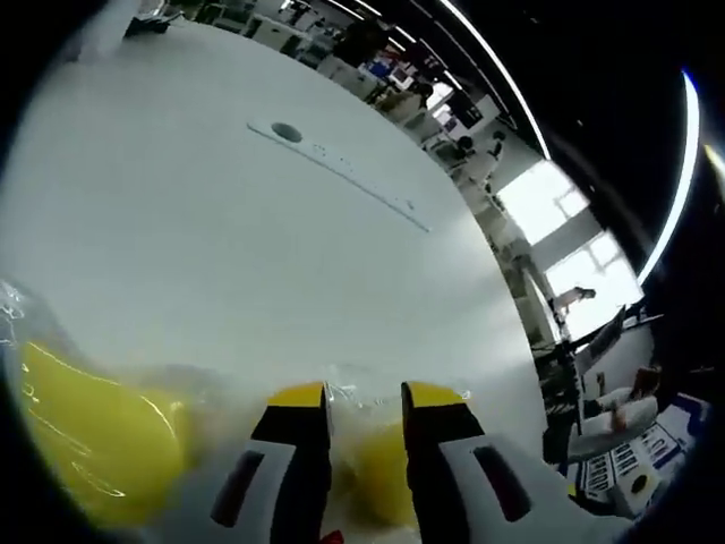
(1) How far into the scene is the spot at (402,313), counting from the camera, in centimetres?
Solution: 21.2 centimetres
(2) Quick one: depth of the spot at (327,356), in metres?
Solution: 0.138 metres
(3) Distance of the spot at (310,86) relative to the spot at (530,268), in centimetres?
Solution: 477.6 centimetres
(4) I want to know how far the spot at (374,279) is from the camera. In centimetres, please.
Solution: 20.8 centimetres
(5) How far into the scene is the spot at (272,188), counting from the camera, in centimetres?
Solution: 17.7 centimetres
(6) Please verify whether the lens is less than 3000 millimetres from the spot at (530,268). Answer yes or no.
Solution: no
